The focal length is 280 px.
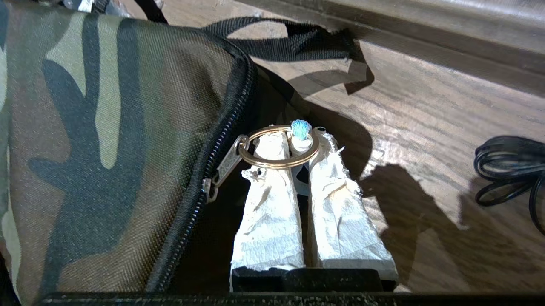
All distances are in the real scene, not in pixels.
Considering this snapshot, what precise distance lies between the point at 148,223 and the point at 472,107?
0.253m

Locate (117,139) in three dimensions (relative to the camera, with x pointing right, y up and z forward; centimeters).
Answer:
(-9.0, 0.8, 15.8)

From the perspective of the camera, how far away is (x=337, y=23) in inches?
9.83

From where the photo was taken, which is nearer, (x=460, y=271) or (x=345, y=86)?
(x=460, y=271)

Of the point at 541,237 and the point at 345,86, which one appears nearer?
the point at 541,237

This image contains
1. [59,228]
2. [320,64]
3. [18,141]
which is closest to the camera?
[59,228]

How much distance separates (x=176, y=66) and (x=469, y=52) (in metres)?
0.196

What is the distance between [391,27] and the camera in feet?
0.689

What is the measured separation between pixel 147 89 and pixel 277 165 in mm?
89

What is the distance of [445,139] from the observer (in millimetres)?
233

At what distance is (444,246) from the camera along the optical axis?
8.87 inches

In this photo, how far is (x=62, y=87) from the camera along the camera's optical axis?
194 millimetres

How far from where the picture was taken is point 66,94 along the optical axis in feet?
0.625

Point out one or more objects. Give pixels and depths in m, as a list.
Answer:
- teeth [221, 140]: 0.120 m

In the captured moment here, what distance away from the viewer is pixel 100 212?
0.517 ft

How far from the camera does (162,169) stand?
133 mm

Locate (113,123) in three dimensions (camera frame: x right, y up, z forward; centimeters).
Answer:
(-9.3, 1.7, 16.1)

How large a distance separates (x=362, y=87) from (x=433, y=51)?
0.224 ft
